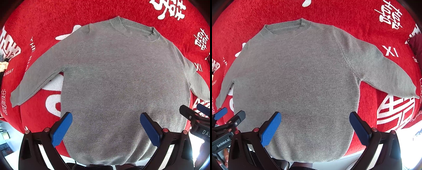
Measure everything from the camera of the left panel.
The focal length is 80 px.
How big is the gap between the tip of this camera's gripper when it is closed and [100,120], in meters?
0.056

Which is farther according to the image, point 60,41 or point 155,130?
point 60,41

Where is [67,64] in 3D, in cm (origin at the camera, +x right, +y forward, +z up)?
(-9.9, 19.0, 6.4)

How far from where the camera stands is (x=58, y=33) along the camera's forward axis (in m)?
0.214

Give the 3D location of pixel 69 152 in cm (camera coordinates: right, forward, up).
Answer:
(-9.9, 15.7, -17.6)

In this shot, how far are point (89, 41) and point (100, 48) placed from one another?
0.137 ft

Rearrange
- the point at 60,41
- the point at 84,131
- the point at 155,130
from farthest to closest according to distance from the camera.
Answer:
the point at 60,41, the point at 84,131, the point at 155,130

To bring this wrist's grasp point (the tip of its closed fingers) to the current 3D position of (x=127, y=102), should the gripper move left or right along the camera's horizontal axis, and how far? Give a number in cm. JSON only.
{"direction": "right", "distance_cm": 5.1}

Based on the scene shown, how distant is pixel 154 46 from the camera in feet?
0.651

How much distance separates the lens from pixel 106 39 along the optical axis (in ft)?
0.652

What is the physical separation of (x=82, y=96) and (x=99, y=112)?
53 millimetres

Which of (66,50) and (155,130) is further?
(66,50)

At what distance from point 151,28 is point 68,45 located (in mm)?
299

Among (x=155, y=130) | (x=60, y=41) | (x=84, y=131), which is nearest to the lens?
(x=155, y=130)

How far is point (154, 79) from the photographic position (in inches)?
7.27

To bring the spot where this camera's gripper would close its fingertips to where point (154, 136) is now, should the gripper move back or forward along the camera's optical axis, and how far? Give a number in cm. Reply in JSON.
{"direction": "back", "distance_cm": 7.2}

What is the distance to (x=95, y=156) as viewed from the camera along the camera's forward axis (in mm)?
152

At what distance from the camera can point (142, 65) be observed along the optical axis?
0.624ft

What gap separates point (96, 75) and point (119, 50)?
0.300 ft

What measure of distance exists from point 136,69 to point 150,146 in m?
0.212

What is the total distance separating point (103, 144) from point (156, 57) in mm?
278

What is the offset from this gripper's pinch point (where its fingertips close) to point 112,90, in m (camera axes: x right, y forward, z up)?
(0.018, 0.051, 0.031)

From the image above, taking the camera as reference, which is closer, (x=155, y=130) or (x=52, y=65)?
(x=155, y=130)

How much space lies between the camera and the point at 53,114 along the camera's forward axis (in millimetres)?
183

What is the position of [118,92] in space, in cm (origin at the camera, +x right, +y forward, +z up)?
(3.1, 18.1, -1.0)

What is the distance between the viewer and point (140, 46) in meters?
0.199

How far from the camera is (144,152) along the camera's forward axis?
0.147 m
